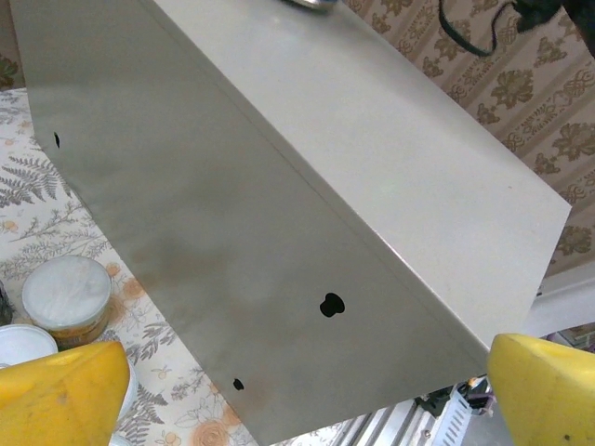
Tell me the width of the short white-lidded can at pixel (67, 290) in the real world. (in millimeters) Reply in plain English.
A gripper closing on the short white-lidded can at pixel (67, 290) needs an opening of about 92 mm.
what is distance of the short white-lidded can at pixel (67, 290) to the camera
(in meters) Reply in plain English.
In camera coordinates, the short white-lidded can at pixel (67, 290) has a depth of 0.352 m.
